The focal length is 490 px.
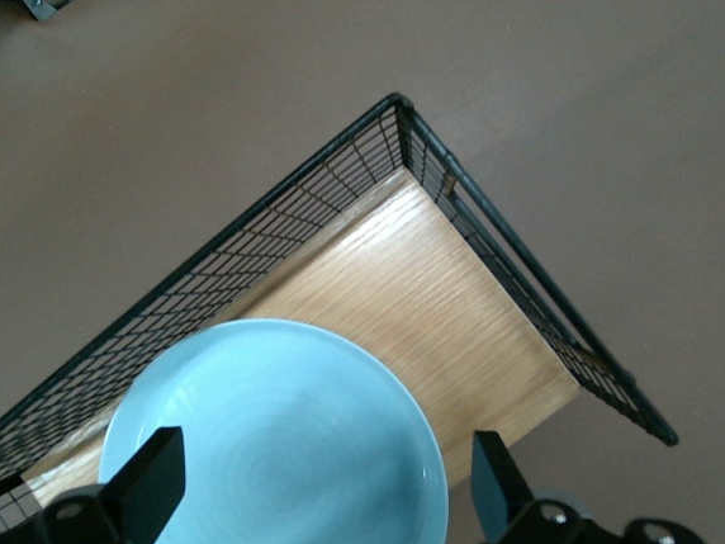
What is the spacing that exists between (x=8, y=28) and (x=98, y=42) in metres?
0.091

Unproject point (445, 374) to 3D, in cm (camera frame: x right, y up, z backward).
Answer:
(4.4, -5.4, -26.0)

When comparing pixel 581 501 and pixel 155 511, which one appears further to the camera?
pixel 581 501

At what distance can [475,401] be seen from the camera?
259 millimetres

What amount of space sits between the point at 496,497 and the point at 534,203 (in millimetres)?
329

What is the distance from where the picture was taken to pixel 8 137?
18.04 inches

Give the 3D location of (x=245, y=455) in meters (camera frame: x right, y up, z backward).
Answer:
(-0.059, -0.093, -0.249)

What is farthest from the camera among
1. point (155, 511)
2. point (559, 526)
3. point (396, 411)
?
point (396, 411)

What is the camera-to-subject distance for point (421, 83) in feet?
1.369

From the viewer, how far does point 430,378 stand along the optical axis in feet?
0.856

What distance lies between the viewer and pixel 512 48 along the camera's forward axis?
1.339 feet

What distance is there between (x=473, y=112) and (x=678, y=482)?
13.78 inches

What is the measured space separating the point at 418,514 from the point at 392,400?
55 mm

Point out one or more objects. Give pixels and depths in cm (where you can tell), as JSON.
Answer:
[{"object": "black wire basket", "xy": [530, 291]}, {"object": "pale blue plate", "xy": [273, 397], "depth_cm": 24.6}]

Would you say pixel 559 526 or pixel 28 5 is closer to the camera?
pixel 559 526

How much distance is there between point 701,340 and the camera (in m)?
0.395

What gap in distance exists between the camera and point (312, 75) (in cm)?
42.7

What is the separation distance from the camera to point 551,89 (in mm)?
405
